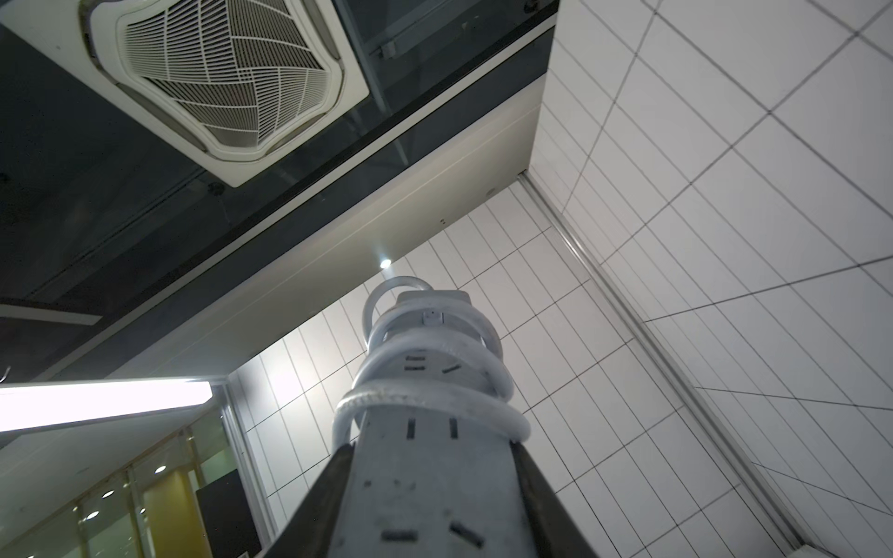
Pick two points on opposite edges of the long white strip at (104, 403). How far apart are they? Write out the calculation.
Actual span ~ 6.3 cm
Edge pixels: (102, 381), (106, 417)
Apparent span = sqrt((106 - 102)**2 + (417 - 381)**2) = 36 px
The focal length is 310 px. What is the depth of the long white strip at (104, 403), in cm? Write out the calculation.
Depth = focal length * actual span / apparent span = 310 * 6.3 / 36 = 54.2 cm
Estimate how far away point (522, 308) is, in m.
0.820
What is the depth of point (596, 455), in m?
0.719
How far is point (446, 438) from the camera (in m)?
0.092
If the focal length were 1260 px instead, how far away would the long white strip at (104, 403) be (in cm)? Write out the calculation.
Depth = focal length * actual span / apparent span = 1260 * 6.3 / 36 = 220.5 cm
